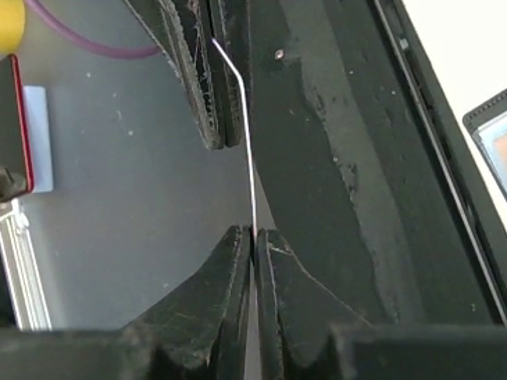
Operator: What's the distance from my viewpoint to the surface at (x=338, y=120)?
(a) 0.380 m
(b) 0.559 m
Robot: a
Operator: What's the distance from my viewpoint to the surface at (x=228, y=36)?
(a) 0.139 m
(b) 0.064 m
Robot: a
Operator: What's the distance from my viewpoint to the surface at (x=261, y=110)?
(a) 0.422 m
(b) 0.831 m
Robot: a
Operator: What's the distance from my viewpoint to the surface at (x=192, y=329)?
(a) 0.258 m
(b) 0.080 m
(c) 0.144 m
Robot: b
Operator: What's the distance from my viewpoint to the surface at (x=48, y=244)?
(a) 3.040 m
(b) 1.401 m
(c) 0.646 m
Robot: c
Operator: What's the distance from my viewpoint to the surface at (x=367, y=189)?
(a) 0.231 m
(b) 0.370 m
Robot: b
